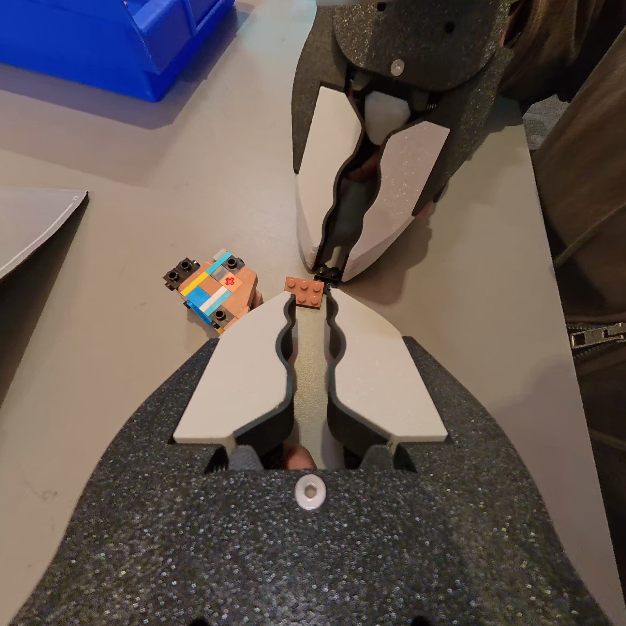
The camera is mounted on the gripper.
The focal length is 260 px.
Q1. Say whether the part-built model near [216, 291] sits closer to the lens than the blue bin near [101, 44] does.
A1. yes

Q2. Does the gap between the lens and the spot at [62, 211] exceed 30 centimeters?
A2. no

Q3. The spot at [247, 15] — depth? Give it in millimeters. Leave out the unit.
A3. 285

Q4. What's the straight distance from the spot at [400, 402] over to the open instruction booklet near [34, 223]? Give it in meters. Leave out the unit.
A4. 0.229

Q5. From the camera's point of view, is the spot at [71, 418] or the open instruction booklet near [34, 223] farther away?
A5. open instruction booklet near [34, 223]

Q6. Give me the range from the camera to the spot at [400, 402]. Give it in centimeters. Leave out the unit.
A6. 7.1

